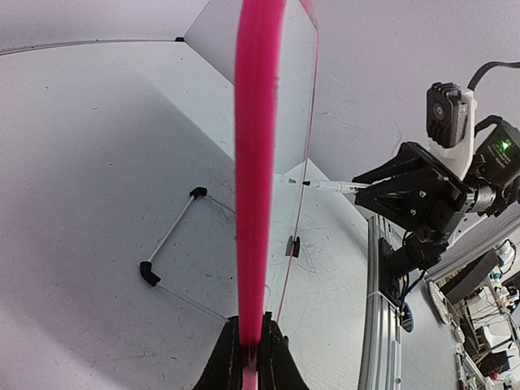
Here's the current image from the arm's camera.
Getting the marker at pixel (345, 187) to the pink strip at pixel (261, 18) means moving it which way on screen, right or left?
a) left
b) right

a) left

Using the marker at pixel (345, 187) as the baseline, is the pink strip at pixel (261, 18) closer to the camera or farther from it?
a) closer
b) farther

a) closer

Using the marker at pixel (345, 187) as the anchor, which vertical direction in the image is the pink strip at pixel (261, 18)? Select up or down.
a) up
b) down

a) up

